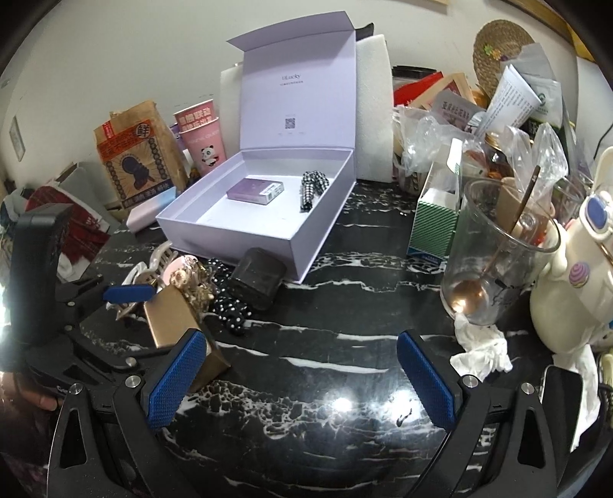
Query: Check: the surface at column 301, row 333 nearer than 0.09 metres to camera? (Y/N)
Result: N
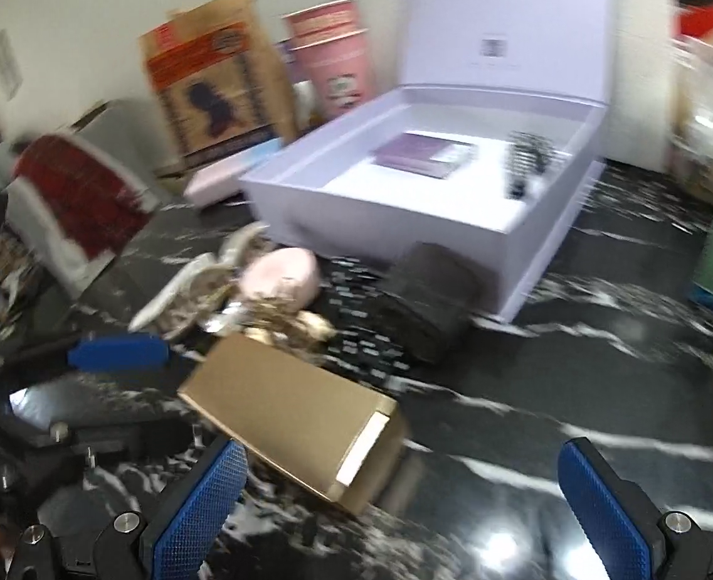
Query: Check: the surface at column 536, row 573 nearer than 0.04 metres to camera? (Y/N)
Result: N
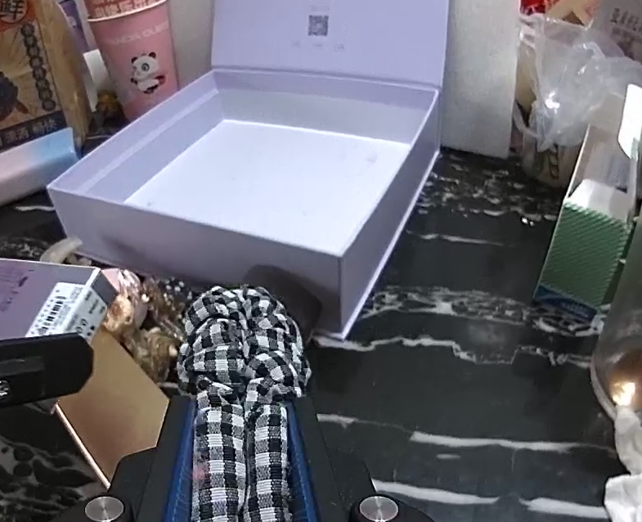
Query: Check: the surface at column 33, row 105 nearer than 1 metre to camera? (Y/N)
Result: Y
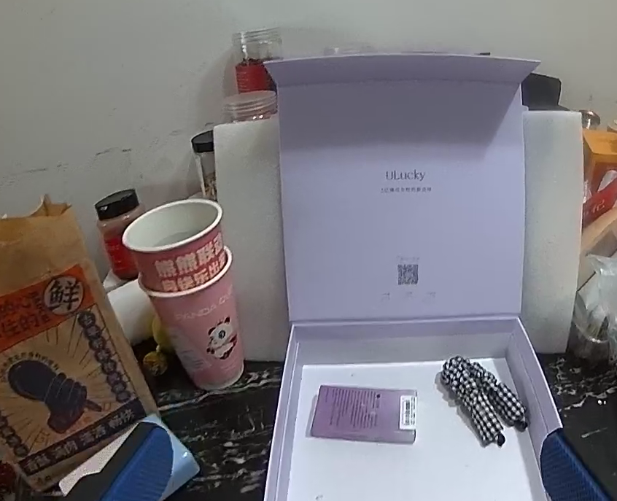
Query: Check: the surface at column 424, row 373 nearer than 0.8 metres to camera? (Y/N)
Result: Y
